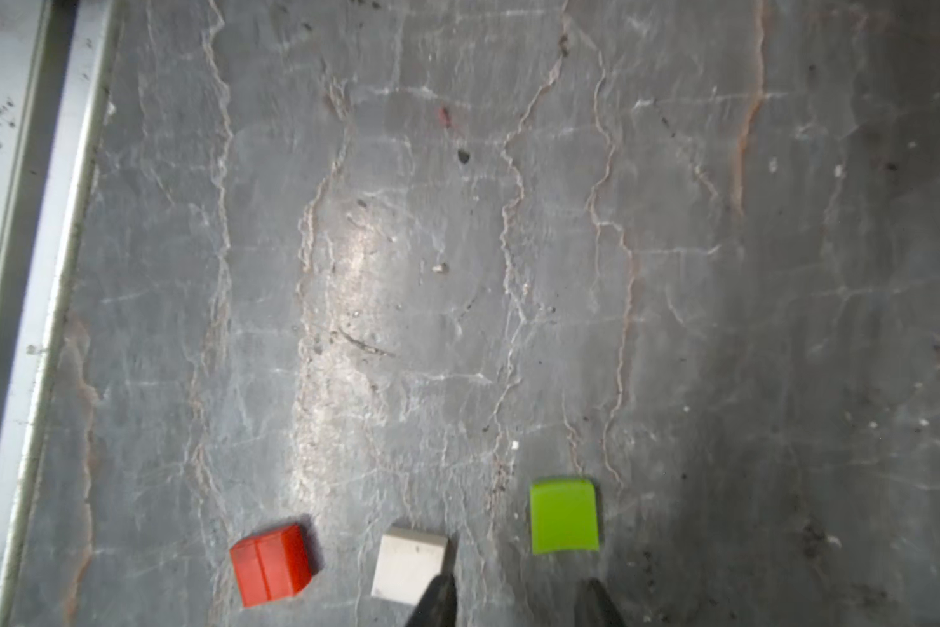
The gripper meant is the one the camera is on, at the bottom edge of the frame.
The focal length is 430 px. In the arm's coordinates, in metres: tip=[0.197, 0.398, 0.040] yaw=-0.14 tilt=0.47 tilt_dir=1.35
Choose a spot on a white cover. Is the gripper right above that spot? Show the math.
White cover: at (410, 562)
Spot straight below the gripper: (523, 541)
Gap right in the image ≈ -0.031 m
Gap up in the image ≈ -0.002 m
Image right, in the arm's axes = (cos(yaw), sin(yaw)) = (cos(-0.14), sin(-0.14)) = (0.990, -0.140)
Image up, in the arm's axes = (-sin(yaw), cos(yaw)) = (0.140, 0.990)
Move = gap right · image right + gap up · image up = -0.031 · (0.990, -0.140) + (-0.002) · (0.140, 0.990) = (-0.031, 0.002) m
Goal = tip + move = (0.197, 0.398) + (-0.031, 0.002) = (0.166, 0.400) m
Distance to move = √((-0.031)² + 0.002²) = 0.031 m
Lined up (within 0.02 m)? 0.031 ≥ 0.02, so no
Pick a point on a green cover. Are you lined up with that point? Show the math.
Green cover: at (564, 515)
Spot straight below the gripper: (523, 541)
Gap right in the image ≈ 0.011 m
Gap up in the image ≈ 0.010 m
Image right, in the arm's axes = (cos(yaw), sin(yaw)) = (cos(-0.14), sin(-0.14)) = (0.990, -0.140)
Image up, in the arm's axes = (-sin(yaw), cos(yaw)) = (0.140, 0.990)
Move = gap right · image right + gap up · image up = 0.011 · (0.990, -0.140) + 0.010 · (0.140, 0.990) = (0.012, 0.008) m
Goal = tip + move = (0.197, 0.398) + (0.012, 0.008) = (0.209, 0.406) m
Distance to move = √(0.012² + 0.008²) = 0.014 m
Lined up (within 0.02 m)? 0.014 < 0.02, so yes
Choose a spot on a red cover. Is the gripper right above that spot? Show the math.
Red cover: at (270, 564)
Spot straight below the gripper: (523, 541)
Gap right in the image ≈ -0.070 m
Gap up in the image ≈ -0.003 m
Image right, in the arm's axes = (cos(yaw), sin(yaw)) = (cos(-0.14), sin(-0.14)) = (0.990, -0.140)
Image up, in the arm's axes = (-sin(yaw), cos(yaw)) = (0.140, 0.990)
Move = gap right · image right + gap up · image up = -0.070 · (0.990, -0.140) + (-0.003) · (0.140, 0.990) = (-0.070, 0.007) m
Goal = tip + move = (0.197, 0.398) + (-0.070, 0.007) = (0.127, 0.405) m
Distance to move = √((-0.070)² + 0.007²) = 0.070 m
Lined up (within 0.02 m)? 0.070 ≥ 0.02, so no
